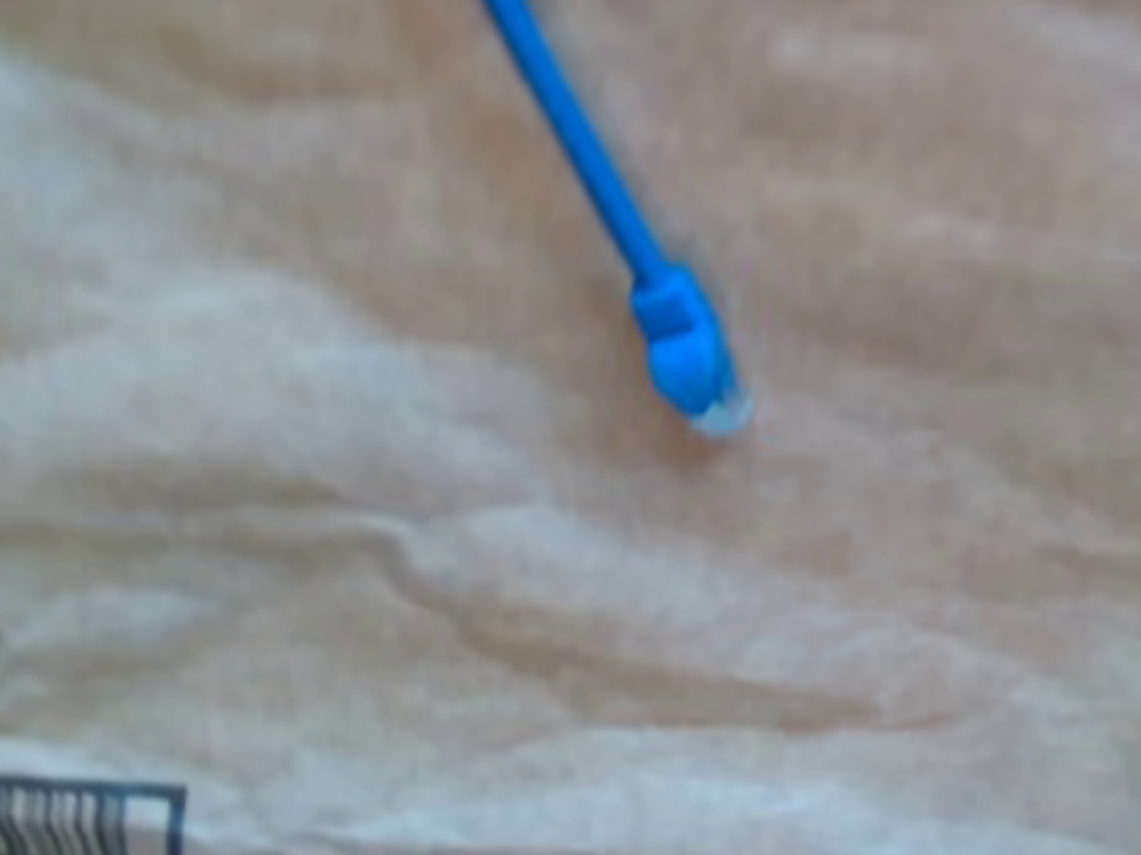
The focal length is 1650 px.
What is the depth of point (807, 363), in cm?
33.0
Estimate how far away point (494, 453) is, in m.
0.324
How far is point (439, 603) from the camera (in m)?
0.323
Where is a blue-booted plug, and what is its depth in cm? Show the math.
Pixel: (690, 363)
Edge pixels: (649, 371), (725, 342)
Size in pixels = √((725 - 649)² + (371 - 342)²) = 81 px
Actual size ≈ 1.5 cm
Distance from the camera = focal length · actual size / size in pixels = 1650 · 1.5 / 81 = 30.6 cm
